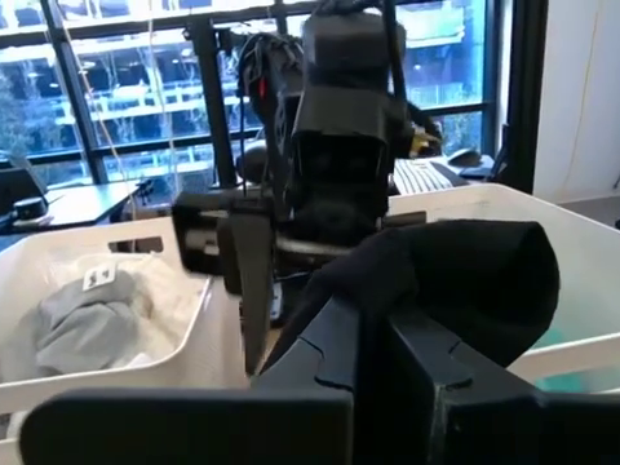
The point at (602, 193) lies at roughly 10.4ft from the camera.
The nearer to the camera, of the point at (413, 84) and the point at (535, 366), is the point at (535, 366).
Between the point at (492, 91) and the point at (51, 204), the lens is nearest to the point at (51, 204).
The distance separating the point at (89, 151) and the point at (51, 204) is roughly 4.3ft.
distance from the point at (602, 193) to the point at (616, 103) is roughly 2.2ft
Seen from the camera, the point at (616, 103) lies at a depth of 9.7ft.
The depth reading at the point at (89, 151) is 10.7ft.
